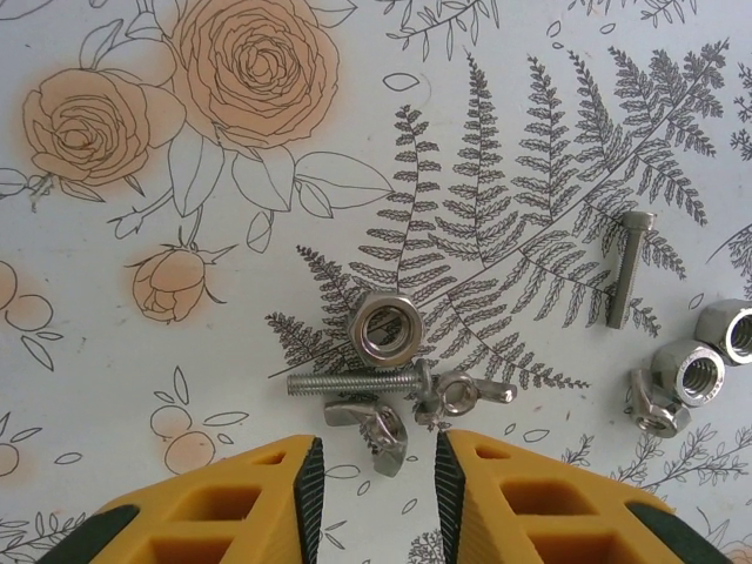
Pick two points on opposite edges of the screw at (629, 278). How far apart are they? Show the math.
Actual size ≈ 3.4 cm
Endpoints: (623, 327), (639, 212)
Size in the image = sqrt((639 - 623)^2 + (327 - 212)^2) = 116 px
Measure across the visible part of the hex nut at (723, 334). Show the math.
Actual size ≈ 1.8 cm
Endpoints: (723, 301), (723, 357)
Size in the image = 357 - 301 = 56 px
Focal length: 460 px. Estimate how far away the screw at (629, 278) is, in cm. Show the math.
Distance = focal length * actual size / size in the image = 460 * 3.4 / 116 = 13.5 cm
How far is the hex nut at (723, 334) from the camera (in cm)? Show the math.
Distance = focal length * actual size / size in the image = 460 * 1.8 / 56 = 14.8 cm
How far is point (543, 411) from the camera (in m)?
0.140
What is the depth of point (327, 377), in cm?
12.0
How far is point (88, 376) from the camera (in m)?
0.112
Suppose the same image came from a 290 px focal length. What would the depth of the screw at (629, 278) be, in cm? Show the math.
Distance = focal length * actual size / size in the image = 290 * 3.4 / 116 = 8.5 cm
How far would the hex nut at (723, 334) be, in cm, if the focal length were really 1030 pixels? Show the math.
Distance = focal length * actual size / size in the image = 1030 * 1.8 / 56 = 33.1 cm
